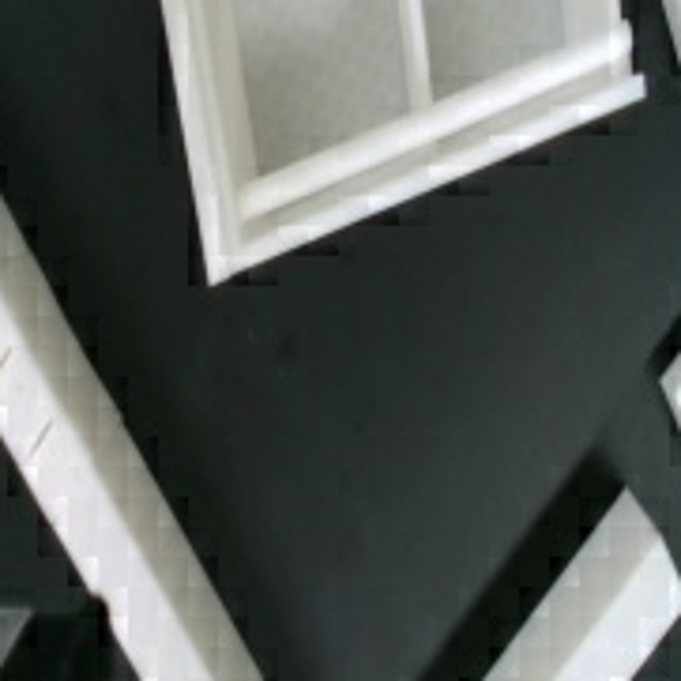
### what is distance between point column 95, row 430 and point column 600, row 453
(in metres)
0.205 m

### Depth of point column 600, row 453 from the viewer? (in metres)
0.250 m

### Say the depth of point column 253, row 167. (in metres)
0.229 m

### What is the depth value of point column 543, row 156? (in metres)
0.235 m

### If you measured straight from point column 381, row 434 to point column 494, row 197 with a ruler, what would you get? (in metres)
0.072 m

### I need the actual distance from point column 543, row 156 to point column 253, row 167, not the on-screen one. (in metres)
0.115 m

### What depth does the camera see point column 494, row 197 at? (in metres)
0.238 m

